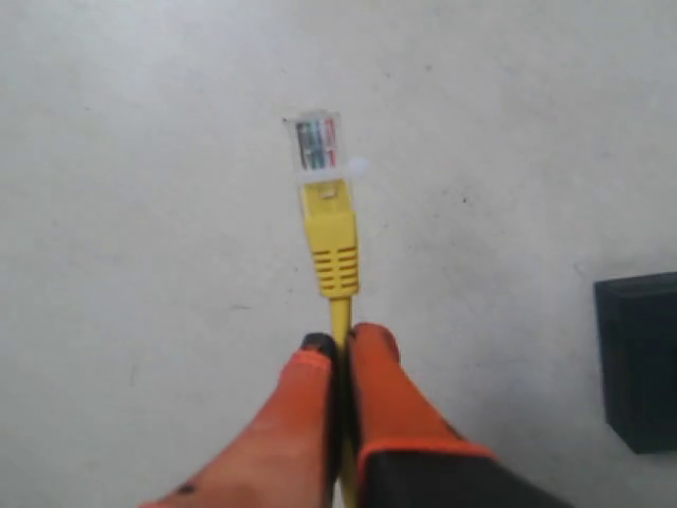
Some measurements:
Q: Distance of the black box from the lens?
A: 16.0 cm
